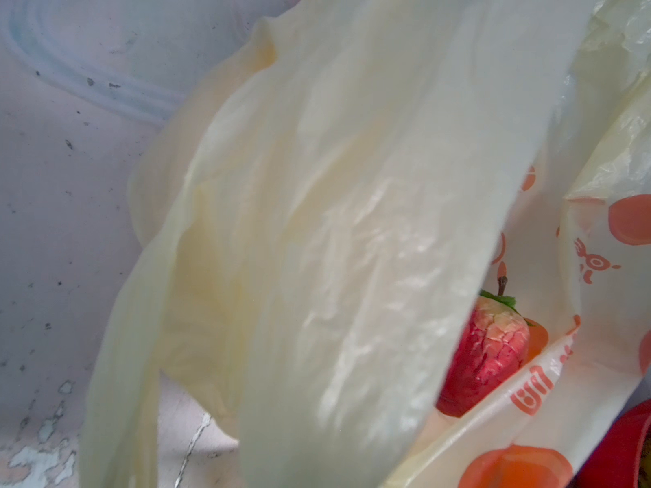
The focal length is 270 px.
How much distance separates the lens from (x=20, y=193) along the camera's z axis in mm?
108

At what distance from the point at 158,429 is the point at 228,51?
180mm

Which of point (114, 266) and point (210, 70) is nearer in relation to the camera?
point (114, 266)

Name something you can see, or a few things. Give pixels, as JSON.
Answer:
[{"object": "red strawberry", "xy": [484, 350]}]

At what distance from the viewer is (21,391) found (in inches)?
4.02

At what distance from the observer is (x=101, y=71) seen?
124 millimetres

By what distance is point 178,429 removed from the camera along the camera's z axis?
122 millimetres

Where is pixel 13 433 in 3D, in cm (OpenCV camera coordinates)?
(-12.3, 7.0, 10.0)

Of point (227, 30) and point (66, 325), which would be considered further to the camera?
point (227, 30)

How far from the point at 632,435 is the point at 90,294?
0.330 m

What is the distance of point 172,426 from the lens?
121 mm

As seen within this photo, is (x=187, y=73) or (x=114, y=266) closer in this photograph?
(x=114, y=266)

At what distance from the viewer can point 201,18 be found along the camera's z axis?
0.145 meters

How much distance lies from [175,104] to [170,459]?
15.8 centimetres

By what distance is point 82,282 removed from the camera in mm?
114

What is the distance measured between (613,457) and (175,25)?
35.8 centimetres

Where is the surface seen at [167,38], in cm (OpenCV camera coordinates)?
(-8.0, -9.7, 13.7)

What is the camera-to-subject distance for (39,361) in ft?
0.346
